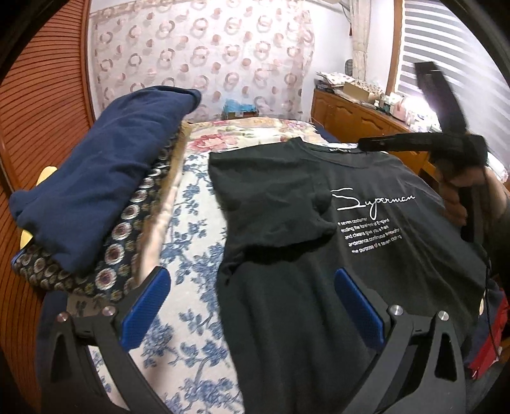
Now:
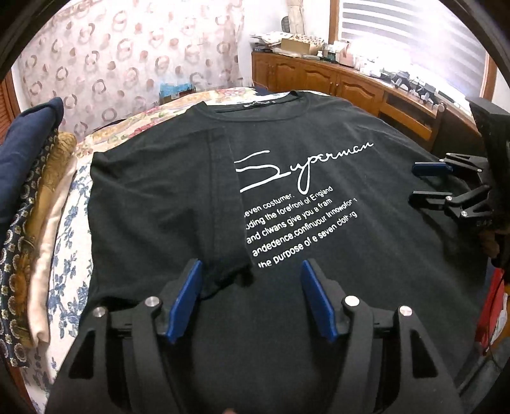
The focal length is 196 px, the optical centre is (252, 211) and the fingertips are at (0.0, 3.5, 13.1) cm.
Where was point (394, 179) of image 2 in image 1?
[425, 223]
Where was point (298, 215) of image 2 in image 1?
[370, 230]
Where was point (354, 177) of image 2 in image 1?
[401, 216]
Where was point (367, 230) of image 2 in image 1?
[407, 247]
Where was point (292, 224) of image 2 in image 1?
[368, 234]
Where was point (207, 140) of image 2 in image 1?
[309, 168]
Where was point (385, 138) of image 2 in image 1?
[423, 194]
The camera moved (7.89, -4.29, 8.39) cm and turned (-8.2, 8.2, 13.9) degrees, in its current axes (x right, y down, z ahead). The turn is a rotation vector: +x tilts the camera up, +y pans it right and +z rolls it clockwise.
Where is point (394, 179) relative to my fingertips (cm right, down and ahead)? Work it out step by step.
Match in image 1: (425, 223)
Lens distortion: too large to triangulate
Estimated depth: about 17.1 cm
Right of the camera: about 15.5 cm
Down from the camera: about -3.5 cm
From the fingertips = (right, down, depth) - fingertips = (15.5, -3.5, 17.1) - (0.0, 3.5, 13.1) = (15.5, -7.0, 4.0) cm
If I closed now, would that point be between the fingertips? no
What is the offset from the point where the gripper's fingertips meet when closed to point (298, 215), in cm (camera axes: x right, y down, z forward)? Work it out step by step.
Match in image 1: (370, 230)
Lens distortion: significant, but it mostly cancels in the depth
Corrected for the turn = (370, 230) rotated by (8.2, -8.2, -13.9) degrees = (333, 178)
Shift in y = 178 - 215 = -37 px
Pixels from centre = 178 - 211 = -33 px
Depth = (focal length * move down - pixels from centre * move ahead) / shift = (196 * (-4.29) - (-33) * 8.39) / (-37) = (-840.84 - (-276.87)) / (-37) = -563.97 / (-37) = 15.2 cm
Right of the camera = (x - centre x) * depth / focal length = (298 - 252) * 15.2 / 196 = 3.6 cm
Down from the camera = (y - centre y) * depth / focal length = (215 - 211) * 15.2 / 196 = 0.3 cm
From the fingertips = (right, down, depth) - fingertips = (3.6, 0.3, 15.2) - (0.0, 3.5, 13.1) = (3.6, -3.2, 2.1) cm
If I closed now, would that point be between the fingertips? no
